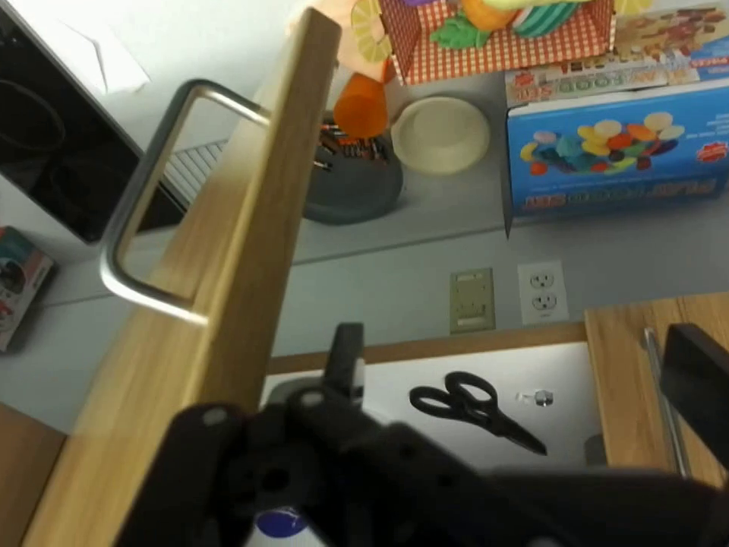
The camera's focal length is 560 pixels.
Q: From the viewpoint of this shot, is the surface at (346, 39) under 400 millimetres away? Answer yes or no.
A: no
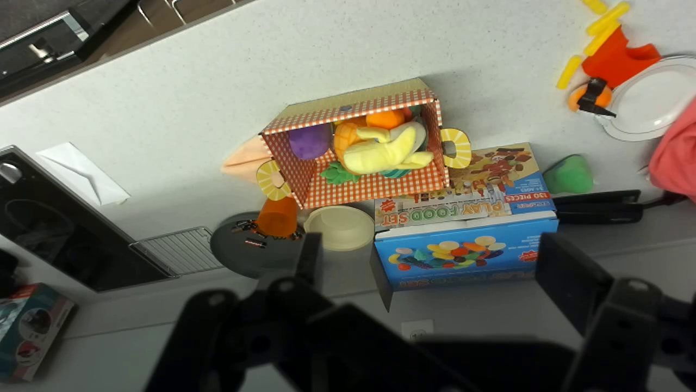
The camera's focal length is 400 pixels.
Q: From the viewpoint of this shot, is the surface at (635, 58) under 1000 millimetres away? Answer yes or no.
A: yes
